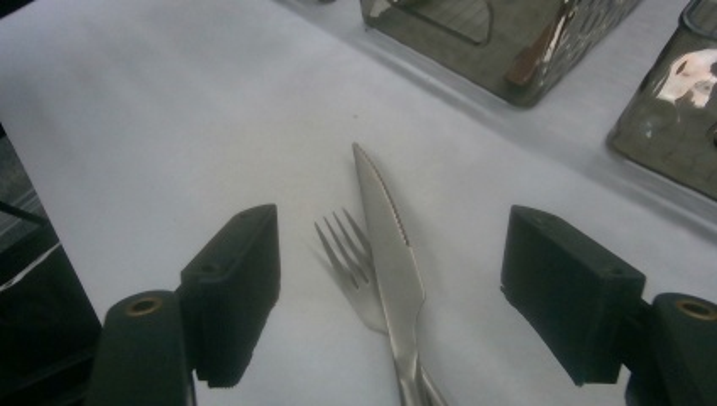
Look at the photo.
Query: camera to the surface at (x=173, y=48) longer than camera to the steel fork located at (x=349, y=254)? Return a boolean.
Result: true
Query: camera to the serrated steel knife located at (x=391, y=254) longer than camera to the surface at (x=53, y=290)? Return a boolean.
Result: false
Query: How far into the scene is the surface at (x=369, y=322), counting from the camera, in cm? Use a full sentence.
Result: Looking through the camera, the surface at (x=369, y=322) is about 18 cm away.
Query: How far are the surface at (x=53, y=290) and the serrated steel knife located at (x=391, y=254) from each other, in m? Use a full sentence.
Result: The surface at (x=53, y=290) and the serrated steel knife located at (x=391, y=254) are 0.30 m apart.
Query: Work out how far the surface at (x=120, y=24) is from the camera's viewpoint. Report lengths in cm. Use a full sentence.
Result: The estimated depth of the surface at (x=120, y=24) from the camera is 35 cm.
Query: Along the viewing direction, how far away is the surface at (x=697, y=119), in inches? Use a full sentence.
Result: The z-distance from the camera to the surface at (x=697, y=119) is 6 in.
